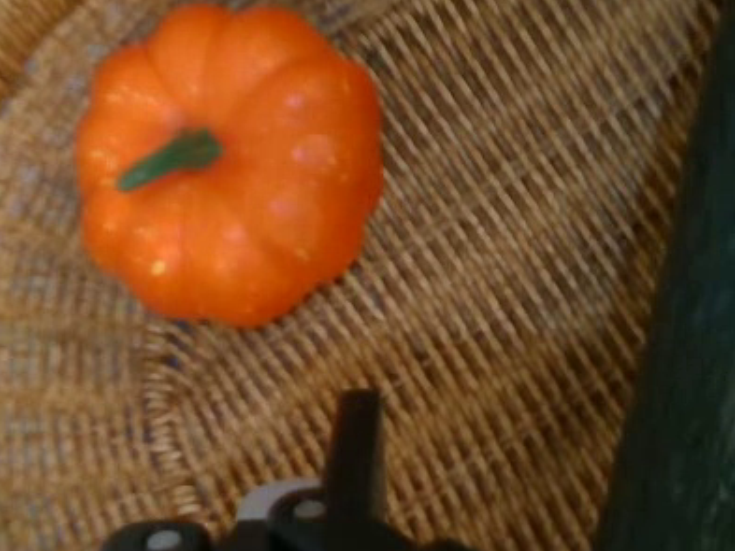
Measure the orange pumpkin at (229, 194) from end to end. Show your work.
True size ≈ 7.7 cm
Edge pixels: (229, 12), (229, 324)
Apparent size = 324 - 12 = 312 px
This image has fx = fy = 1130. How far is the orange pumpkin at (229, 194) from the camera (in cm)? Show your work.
Distance = focal length × true size / apparent size = 1130 × 7.7 / 312 = 27.9 cm
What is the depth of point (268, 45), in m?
0.274
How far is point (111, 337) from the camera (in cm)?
31.0
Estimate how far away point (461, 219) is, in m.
0.304
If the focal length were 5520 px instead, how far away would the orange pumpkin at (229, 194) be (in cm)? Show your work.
Distance = focal length × true size / apparent size = 5520 × 7.7 / 312 = 136.2 cm
